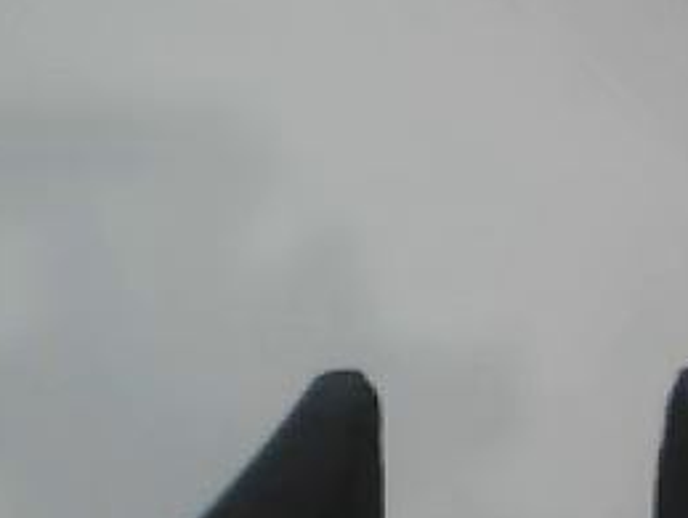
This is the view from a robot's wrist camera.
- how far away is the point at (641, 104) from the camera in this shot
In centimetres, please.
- Around 43.5 cm.
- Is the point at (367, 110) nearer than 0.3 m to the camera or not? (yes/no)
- No.
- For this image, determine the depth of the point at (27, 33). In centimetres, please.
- That's 48.7 cm.
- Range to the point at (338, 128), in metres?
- Depth: 0.445 m.
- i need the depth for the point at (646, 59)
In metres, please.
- The camera is 0.445 m from the point at (646, 59).
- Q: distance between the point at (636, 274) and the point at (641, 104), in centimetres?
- It comes to 6.8 cm.
